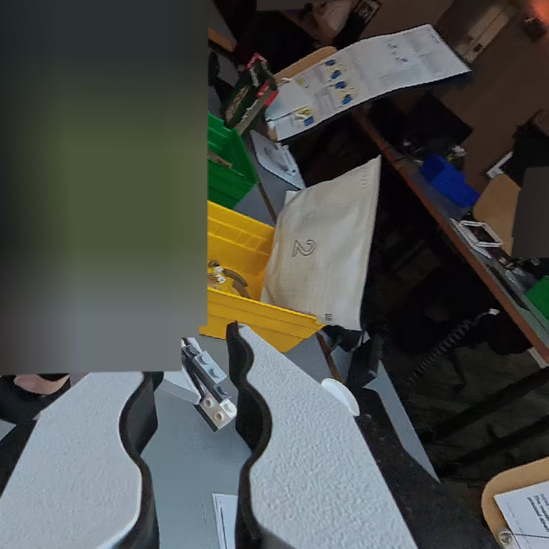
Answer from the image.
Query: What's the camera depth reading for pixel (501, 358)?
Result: Approx. 4.02 meters
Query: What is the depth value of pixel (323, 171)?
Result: Approx. 3.90 meters
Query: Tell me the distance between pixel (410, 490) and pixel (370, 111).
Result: Approx. 3.09 meters
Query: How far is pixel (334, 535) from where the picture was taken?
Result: Approx. 0.07 meters
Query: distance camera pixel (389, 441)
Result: Approx. 0.09 meters
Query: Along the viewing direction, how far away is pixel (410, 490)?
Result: Approx. 0.08 meters
